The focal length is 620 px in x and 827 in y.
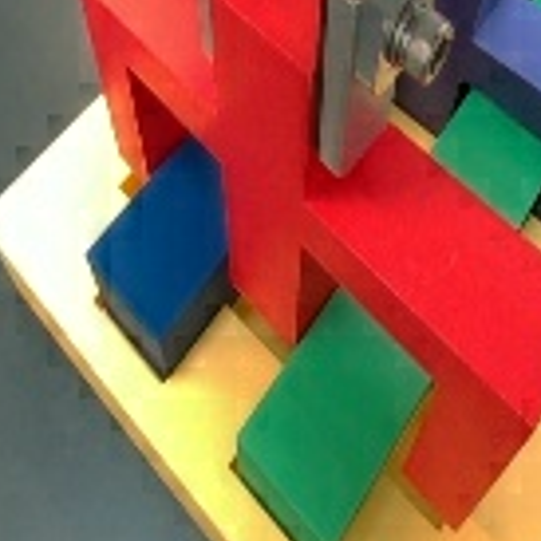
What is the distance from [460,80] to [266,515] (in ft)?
0.470

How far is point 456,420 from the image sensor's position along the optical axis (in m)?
0.153

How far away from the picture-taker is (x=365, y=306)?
0.515 ft

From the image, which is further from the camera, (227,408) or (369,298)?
(227,408)

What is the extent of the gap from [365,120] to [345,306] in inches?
3.01

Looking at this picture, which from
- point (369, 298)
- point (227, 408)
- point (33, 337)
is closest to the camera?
point (369, 298)

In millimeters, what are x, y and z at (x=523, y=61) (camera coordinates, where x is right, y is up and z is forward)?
(92, 57, 222)

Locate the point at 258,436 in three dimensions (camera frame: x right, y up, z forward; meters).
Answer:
(-0.004, -0.037, 0.185)

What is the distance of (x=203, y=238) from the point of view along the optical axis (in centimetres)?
21.5

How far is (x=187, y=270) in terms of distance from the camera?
8.29 inches

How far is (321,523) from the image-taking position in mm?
177

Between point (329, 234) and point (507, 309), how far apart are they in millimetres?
43

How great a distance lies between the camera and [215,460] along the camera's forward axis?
214mm

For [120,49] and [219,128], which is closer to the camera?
[219,128]

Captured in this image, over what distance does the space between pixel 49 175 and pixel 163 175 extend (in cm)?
6.6

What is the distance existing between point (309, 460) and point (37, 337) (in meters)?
0.164

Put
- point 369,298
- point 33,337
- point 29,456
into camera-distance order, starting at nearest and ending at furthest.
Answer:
point 369,298 → point 29,456 → point 33,337

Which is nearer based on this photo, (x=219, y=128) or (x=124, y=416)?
(x=219, y=128)

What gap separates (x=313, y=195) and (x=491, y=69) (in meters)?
0.111

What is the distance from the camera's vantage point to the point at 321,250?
159mm

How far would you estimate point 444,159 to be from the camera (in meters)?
0.226

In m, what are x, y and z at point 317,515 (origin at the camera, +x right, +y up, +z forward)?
(0.013, -0.051, 0.178)

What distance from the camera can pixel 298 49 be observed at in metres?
0.128
